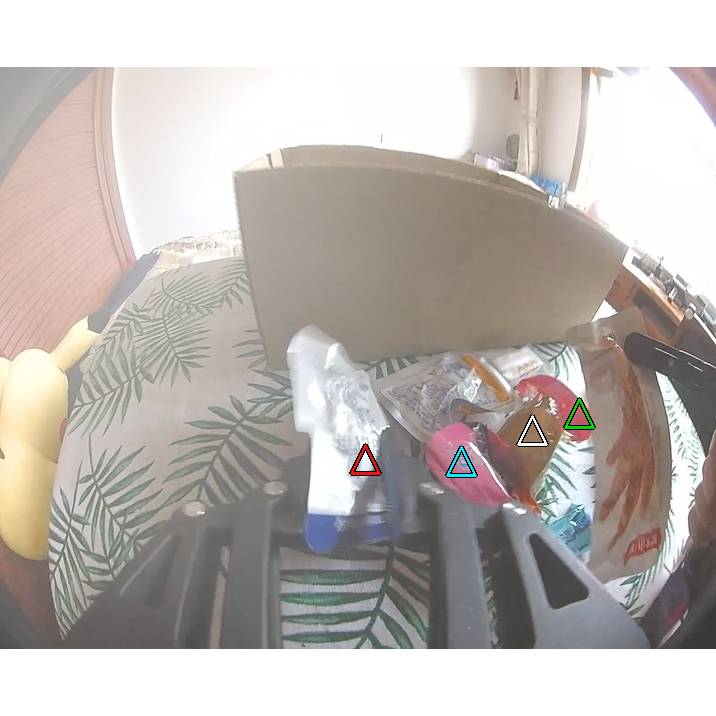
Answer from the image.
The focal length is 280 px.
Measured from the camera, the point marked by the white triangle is 115 mm away.
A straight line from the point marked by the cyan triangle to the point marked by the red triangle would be 43 mm long.
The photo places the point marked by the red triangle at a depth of 99 mm.
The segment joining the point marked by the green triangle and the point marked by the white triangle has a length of 51 mm.
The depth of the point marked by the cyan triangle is 107 mm.
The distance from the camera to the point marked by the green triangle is 126 mm.
